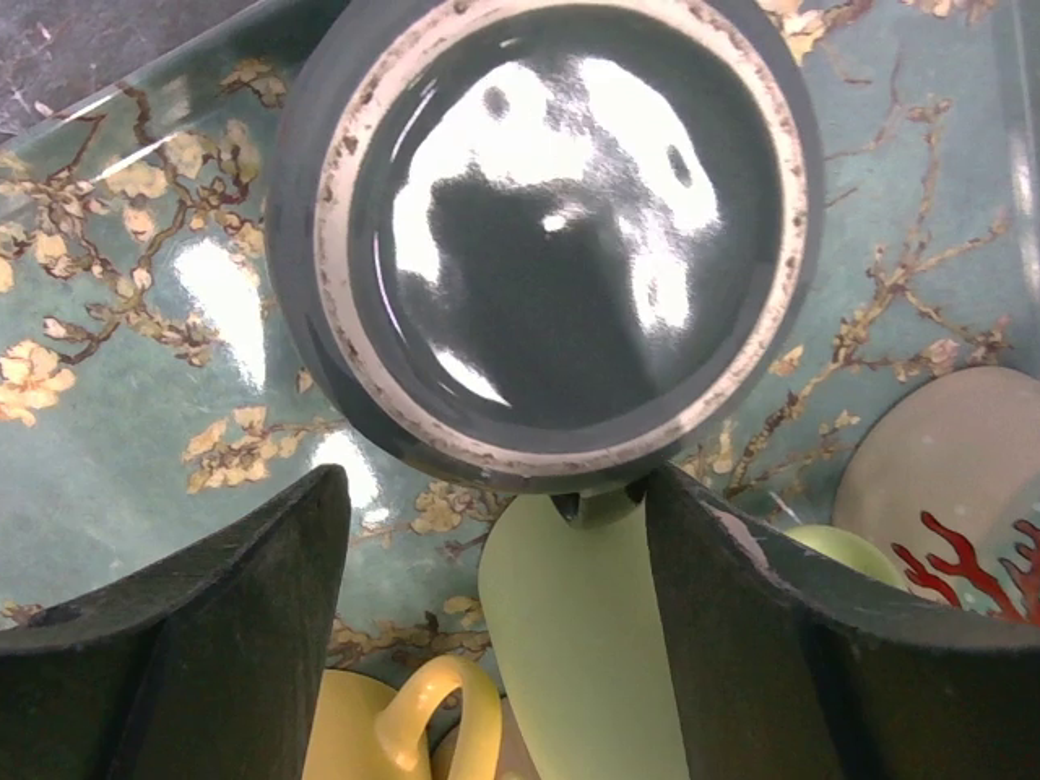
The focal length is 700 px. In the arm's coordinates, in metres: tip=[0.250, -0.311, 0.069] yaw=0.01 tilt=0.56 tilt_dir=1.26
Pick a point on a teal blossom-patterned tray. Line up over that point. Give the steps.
Teal blossom-patterned tray: pixel (69, 407)
Spot straight below the gripper: (459, 394)
Offset right in the image ~ -0.100 m
Offset up in the image ~ 0.005 m
Image right, in the arm's axes = (cos(yaw), sin(yaw)) = (cos(0.01), sin(0.01)) = (1.000, 0.010)
Image up, in the arm's axes = (-sin(yaw), cos(yaw)) = (-0.010, 1.000)
Move = offset right * image right + offset up * image up = -0.100 * (1.000, 0.010) + 0.005 * (-0.010, 1.000) = (-0.100, 0.004) m
New position = tip + move = (0.250, -0.311) + (-0.100, 0.004) = (0.150, -0.307) m
Length of the move = sqrt((-0.100)**2 + 0.004**2) = 0.100 m
Already lined up (within 0.02 m)? 0.100 >= 0.02, so no
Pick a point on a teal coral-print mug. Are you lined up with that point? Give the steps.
Teal coral-print mug: pixel (1006, 488)
Spot straight below the gripper: (459, 394)
Offset right in the image ~ 0.144 m
Offset up in the image ~ -0.021 m
Image right, in the arm's axes = (cos(yaw), sin(yaw)) = (cos(0.01), sin(0.01)) = (1.000, 0.010)
Image up, in the arm's axes = (-sin(yaw), cos(yaw)) = (-0.010, 1.000)
Move = offset right * image right + offset up * image up = 0.144 * (1.000, 0.010) + (-0.021) * (-0.010, 1.000) = (0.144, -0.020) m
New position = tip + move = (0.250, -0.311) + (0.144, -0.020) = (0.394, -0.331) m
Length of the move = sqrt(0.144**2 + (-0.020)**2) = 0.145 m
Lined up (within 0.02 m)? 0.145 >= 0.02, so no
